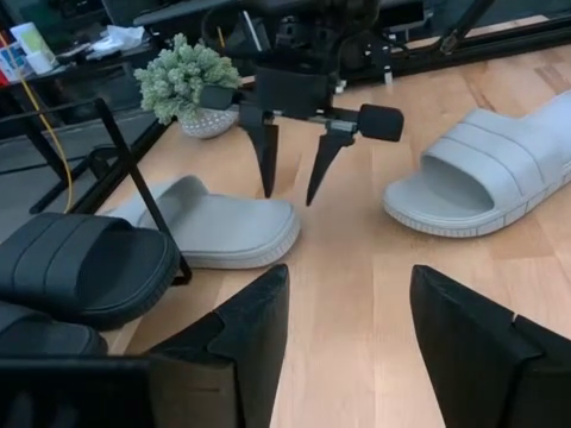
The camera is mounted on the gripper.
If a hook dragged the pale grey slide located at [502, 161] horizontally until it reached the nearer side edge of the picture, would it move right or left?
Answer: right
A person stands in front of the camera, facing it. Which of their hands, right or left, is farther from the pale grey slide?
Answer: right
